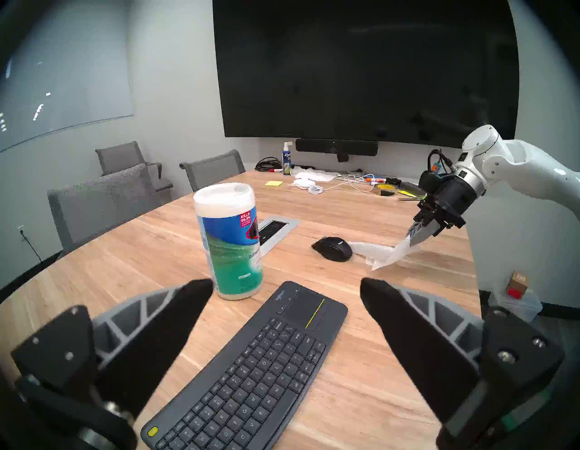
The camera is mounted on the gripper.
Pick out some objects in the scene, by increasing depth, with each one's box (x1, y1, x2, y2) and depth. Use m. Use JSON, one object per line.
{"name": "black keyboard", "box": [141, 281, 348, 450], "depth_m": 0.255}
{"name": "disinfecting wipes canister", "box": [193, 183, 263, 300], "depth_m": 0.350}
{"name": "black computer mouse", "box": [312, 237, 353, 262], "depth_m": 0.531}
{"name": "gray mesh chair", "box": [47, 163, 161, 254], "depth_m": 0.784}
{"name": "large black television", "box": [213, 0, 519, 147], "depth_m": 0.852}
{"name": "gray mesh chair", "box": [179, 149, 245, 192], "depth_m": 1.165}
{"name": "blue spray bottle", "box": [282, 142, 293, 175], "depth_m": 1.289}
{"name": "coiled black cable", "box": [255, 157, 282, 172], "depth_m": 1.521}
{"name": "gray mesh chair", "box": [95, 141, 173, 192], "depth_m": 1.976}

